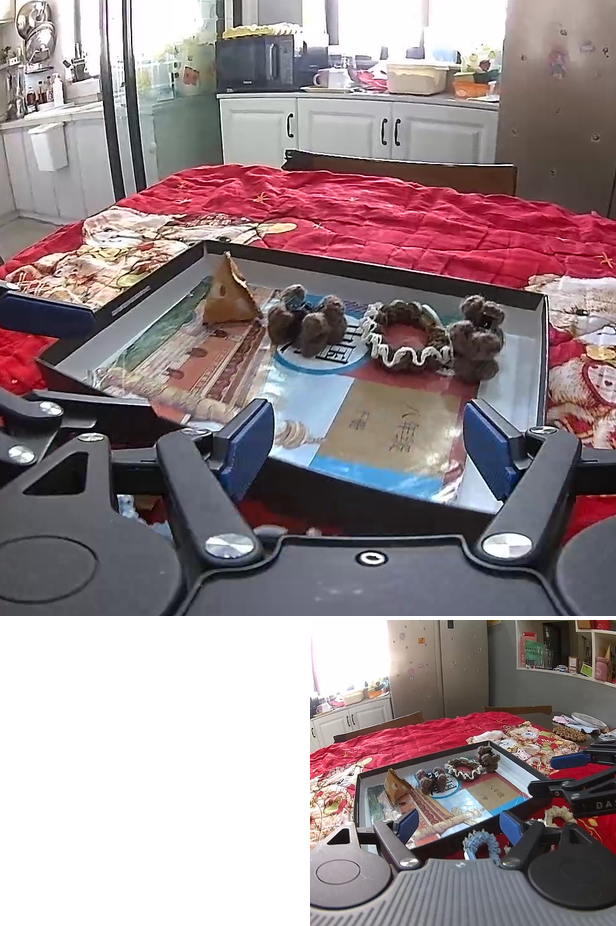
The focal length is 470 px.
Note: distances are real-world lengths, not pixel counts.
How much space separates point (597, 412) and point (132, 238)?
1.800ft

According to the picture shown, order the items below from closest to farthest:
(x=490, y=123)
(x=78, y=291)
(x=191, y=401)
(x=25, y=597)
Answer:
(x=25, y=597), (x=191, y=401), (x=78, y=291), (x=490, y=123)

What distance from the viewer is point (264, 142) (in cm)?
214.3

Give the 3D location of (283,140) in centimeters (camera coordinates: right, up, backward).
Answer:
(-12.4, 76.7, -208.6)

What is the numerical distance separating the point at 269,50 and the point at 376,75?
501 mm

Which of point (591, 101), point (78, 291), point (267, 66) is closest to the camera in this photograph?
point (78, 291)

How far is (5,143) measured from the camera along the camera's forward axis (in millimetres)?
3016

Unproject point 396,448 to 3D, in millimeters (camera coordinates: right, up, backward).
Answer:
(50, -82, -261)

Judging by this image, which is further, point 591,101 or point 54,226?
point 54,226

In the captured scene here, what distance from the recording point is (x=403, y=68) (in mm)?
1773

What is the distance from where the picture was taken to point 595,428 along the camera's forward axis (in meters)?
0.260

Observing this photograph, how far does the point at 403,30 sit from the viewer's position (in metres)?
2.011

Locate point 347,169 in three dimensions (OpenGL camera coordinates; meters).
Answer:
(0.074, 0.271, -0.901)

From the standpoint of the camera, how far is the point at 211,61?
2.194 meters

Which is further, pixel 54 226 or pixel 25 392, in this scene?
pixel 54 226

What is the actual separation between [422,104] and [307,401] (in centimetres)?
171.5

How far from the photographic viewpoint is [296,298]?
1.177 feet

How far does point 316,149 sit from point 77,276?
169.3cm

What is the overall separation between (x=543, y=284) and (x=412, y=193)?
0.278 m

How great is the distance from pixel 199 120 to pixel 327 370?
2204 mm

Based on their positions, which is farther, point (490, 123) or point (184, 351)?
point (490, 123)

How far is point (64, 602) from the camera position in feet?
0.140

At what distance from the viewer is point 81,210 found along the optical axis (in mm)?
2762
